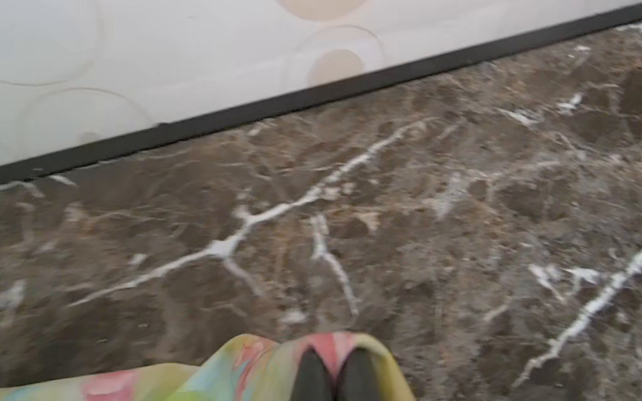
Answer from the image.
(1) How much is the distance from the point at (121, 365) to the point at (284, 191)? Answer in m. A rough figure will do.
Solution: I get 0.14 m.
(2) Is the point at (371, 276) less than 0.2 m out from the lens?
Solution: no
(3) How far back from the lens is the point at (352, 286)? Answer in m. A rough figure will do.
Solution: Maybe 0.29 m.
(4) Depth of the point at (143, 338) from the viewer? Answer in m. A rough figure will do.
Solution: The point at (143, 338) sits about 0.28 m away.
